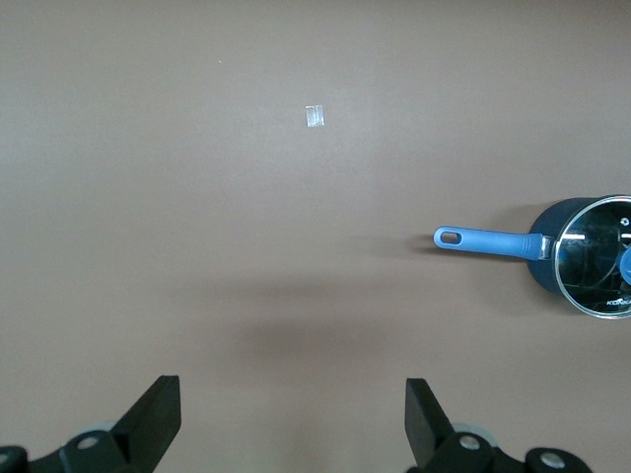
The camera is separated from point (x=401, y=172) by 0.582 metres.
The distance from the camera to the pot @ (x=586, y=256) is 0.523 metres.
A string stretched from point (x=503, y=117) to the pot @ (x=586, y=256) would measure 0.231 metres.
The distance from the camera to point (x=615, y=395) is 0.633 metres.
The distance separating point (x=106, y=414) and point (x=162, y=338) is roughly 0.170 metres.
Measured from the camera, point (x=427, y=135) is 0.573 metres away.
From the viewpoint of this photo, point (x=162, y=338) is 0.614 metres away.
